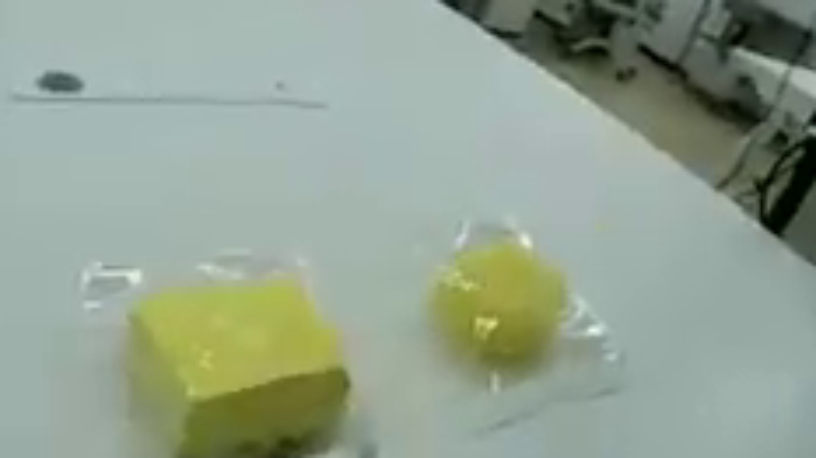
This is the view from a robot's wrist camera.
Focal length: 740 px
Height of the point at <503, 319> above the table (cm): 3.1
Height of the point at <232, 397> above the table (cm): 3.6
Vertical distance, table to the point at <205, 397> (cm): 3.9
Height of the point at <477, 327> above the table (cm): 2.0
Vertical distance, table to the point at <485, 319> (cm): 2.8
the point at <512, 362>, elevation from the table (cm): 0.0
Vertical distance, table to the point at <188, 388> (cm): 3.9
